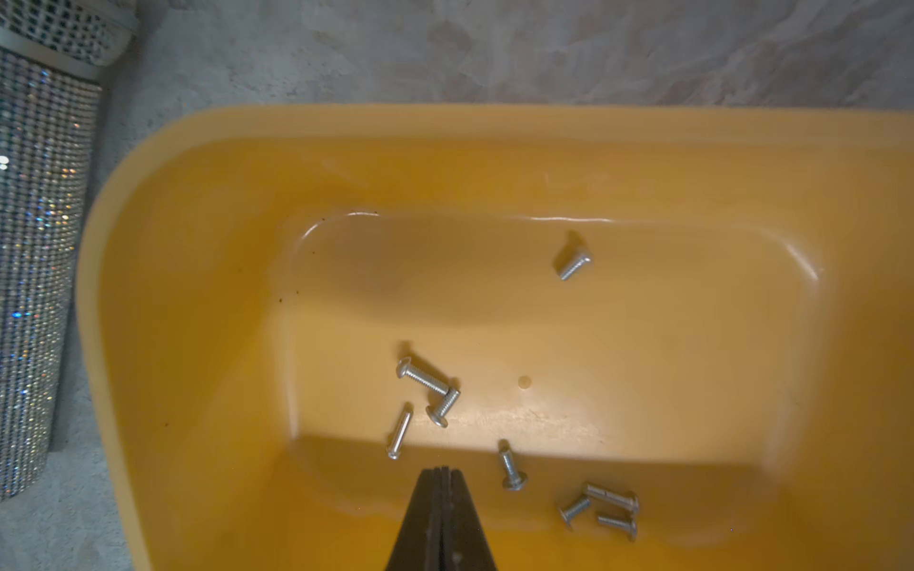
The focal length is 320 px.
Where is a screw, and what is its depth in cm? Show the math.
Position in the image: (407, 369)
Endpoints: (398, 364), (446, 384)
Size in the image = sqrt((446 - 398)^2 + (384 - 364)^2) = 52 px
True size ≈ 2.2 cm
Distance from the camera = focal length * true size / size in the image = 320 * 2.2 / 52 = 13.5 cm
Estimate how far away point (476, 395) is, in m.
0.138
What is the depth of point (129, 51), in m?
0.122
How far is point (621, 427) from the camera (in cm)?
13.6
